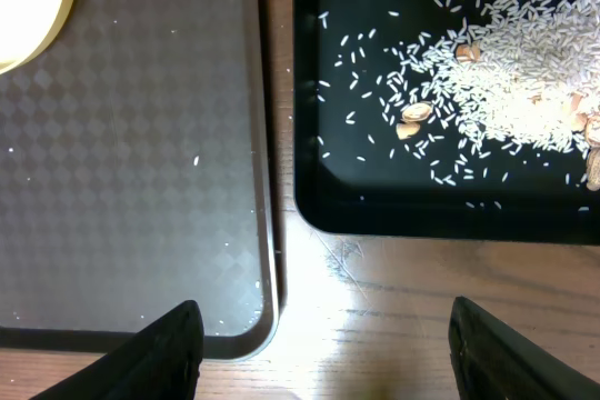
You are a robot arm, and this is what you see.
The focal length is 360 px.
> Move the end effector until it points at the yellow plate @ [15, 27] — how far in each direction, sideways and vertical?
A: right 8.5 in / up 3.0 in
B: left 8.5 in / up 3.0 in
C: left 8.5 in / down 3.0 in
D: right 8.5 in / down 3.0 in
B
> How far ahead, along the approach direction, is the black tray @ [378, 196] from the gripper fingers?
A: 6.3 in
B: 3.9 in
A
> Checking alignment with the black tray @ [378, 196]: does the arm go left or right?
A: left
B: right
B
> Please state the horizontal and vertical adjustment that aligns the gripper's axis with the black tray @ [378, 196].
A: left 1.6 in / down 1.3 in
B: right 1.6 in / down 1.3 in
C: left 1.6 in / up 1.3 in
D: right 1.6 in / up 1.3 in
B
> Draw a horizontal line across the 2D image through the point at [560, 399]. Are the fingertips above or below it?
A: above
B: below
A
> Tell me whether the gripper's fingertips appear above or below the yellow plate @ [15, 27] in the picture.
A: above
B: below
B
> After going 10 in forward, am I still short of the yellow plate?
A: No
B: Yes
A
